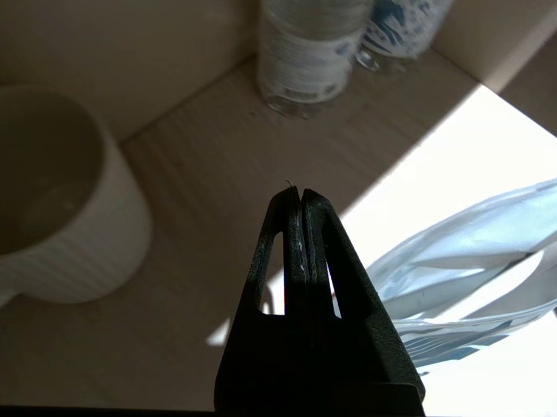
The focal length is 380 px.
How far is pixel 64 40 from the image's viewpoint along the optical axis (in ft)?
0.625

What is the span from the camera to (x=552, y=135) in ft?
1.033

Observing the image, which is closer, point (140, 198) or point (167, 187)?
point (140, 198)

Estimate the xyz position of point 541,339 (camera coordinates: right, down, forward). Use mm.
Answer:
(167, 83, 241)

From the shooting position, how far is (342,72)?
10.23 inches

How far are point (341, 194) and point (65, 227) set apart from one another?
0.178 metres

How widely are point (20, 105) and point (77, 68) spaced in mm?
40

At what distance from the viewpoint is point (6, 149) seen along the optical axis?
0.645 ft

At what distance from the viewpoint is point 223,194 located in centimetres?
26.2

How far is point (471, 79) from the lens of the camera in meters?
0.331

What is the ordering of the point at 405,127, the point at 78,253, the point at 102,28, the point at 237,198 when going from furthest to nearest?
the point at 405,127 > the point at 237,198 > the point at 102,28 > the point at 78,253

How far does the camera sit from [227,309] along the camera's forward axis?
0.229 metres

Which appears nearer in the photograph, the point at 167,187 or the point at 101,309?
the point at 101,309

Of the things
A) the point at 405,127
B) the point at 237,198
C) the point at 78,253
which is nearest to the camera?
the point at 78,253

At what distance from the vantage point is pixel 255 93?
0.304 m

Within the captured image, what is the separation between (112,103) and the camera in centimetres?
24.2

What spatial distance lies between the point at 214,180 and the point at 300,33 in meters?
0.111

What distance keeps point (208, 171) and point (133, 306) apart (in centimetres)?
10.4

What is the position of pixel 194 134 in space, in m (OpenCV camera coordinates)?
(-0.064, -0.056, 0.283)

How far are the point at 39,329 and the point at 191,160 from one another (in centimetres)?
14.4

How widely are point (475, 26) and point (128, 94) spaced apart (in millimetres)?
272

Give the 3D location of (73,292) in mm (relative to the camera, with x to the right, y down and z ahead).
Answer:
(-109, 45, 197)

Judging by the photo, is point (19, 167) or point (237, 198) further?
point (237, 198)
